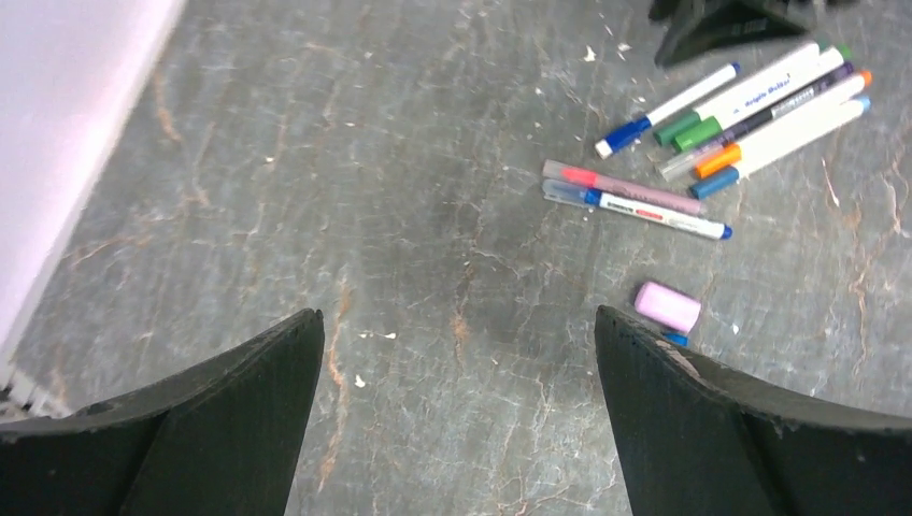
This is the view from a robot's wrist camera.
Measured along the approach axis, the fingertips are short of the pink cap at pixel column 659, row 303 by 10 cm.
With the gripper as reference, the pink cap at pixel column 659, row 303 sits to the right.
Along the tool axis, the blue pen at pixel column 622, row 137 sits beyond the tool tip by 20 cm.
In this image, the smaller orange cap at pixel column 711, row 166 sits on the gripper's right.
